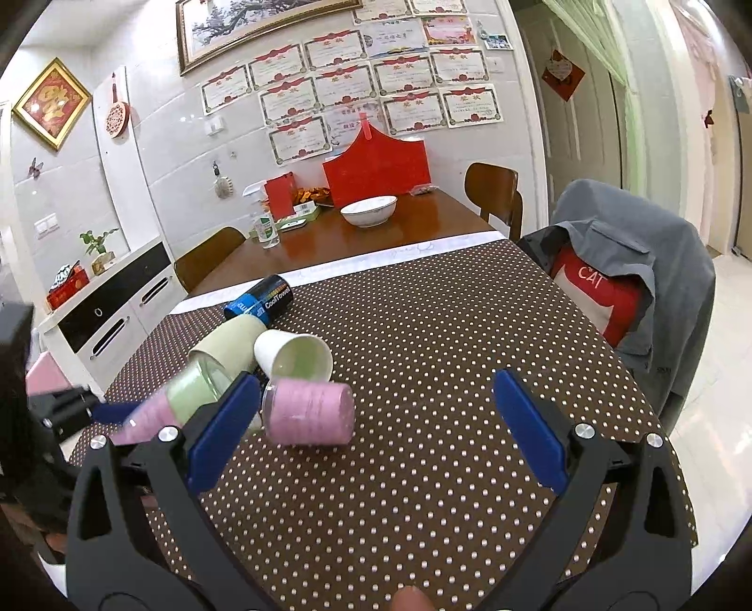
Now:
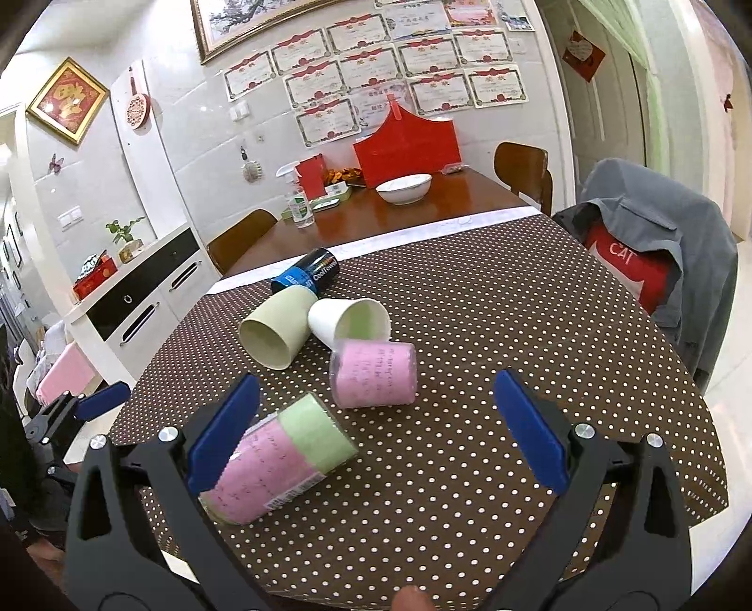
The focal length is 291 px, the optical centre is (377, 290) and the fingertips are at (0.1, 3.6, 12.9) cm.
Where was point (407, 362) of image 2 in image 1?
[338, 404]
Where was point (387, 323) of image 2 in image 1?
[330, 359]
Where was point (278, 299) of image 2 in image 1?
[226, 329]
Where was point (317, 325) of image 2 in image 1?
[260, 357]
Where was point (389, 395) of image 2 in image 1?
[321, 437]
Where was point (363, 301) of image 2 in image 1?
[302, 337]
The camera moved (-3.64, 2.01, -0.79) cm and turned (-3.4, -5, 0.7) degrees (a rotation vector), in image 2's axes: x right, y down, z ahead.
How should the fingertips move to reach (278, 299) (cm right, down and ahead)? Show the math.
In image 1: (226, 329)
Lens distortion: too large to triangulate
Depth by eye ≈ 36.2 cm
Right of the camera ≈ -12.8 cm
Down from the camera ≈ 1.1 cm
Offset = (right, down, depth) − fingertips = (-12.8, 1.1, 36.2) − (0.1, 3.6, 12.9) = (-12.9, -2.5, 23.3) cm
Between the fingers? no
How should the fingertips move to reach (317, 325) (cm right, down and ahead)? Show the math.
In image 1: (260, 357)
Lens distortion: too large to triangulate
Depth by eye ≈ 33.4 cm
Right of the camera ≈ -7.1 cm
Down from the camera ≈ 4.0 cm
Offset = (right, down, depth) − fingertips = (-7.1, 4.0, 33.4) − (0.1, 3.6, 12.9) = (-7.2, 0.4, 20.5) cm
Between the fingers? no
